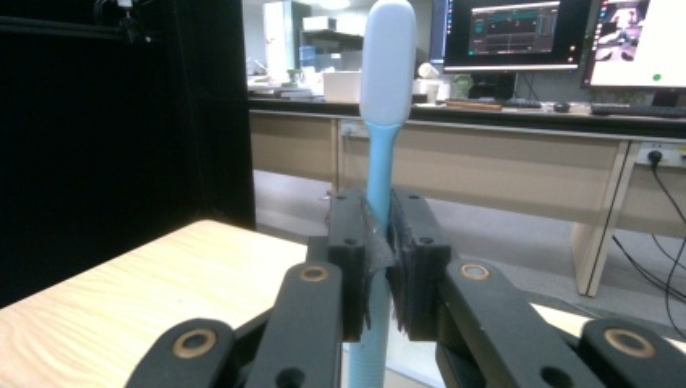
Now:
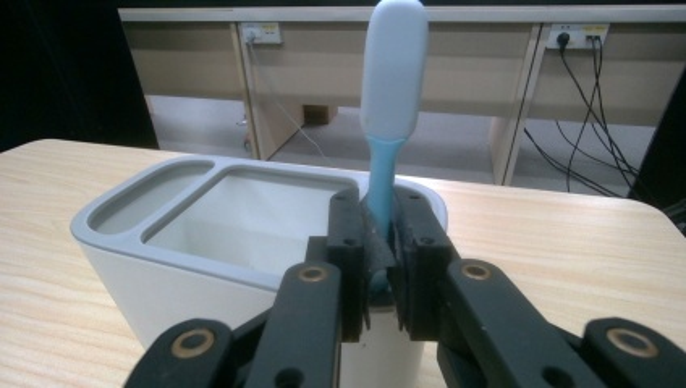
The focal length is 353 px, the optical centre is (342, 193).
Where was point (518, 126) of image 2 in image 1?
[605, 234]
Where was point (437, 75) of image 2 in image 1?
[519, 178]
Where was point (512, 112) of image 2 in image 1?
[598, 220]
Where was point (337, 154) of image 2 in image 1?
hidden
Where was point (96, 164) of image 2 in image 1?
[250, 246]
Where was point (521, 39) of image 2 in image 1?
[608, 153]
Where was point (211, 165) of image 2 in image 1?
hidden
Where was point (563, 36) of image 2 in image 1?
[655, 154]
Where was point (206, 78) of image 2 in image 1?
[303, 160]
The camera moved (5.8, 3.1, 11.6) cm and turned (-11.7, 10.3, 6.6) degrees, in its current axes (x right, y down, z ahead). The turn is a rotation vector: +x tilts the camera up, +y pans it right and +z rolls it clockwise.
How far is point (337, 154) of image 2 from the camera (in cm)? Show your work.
In image 1: hidden, so can't triangulate
Estimated depth ~ 185.7 cm
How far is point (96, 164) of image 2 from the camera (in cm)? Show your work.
In image 1: (250, 246)
Lens distortion: small
With the camera's turn undone = (250, 246) rotated by (11.7, -10.3, -6.6) degrees = (183, 189)
Shift in x = 183 - 96 = 87 px
Pixels from centre = 183 - 342 = -159 px
Depth = (focal length * move right - pixels from centre * move ahead) / shift = (353 * 5.8 - (-159) * 11.6) / 87 = (2047.4 - (-1844.4)) / 87 = 3891.8 / 87 = 44.7 cm
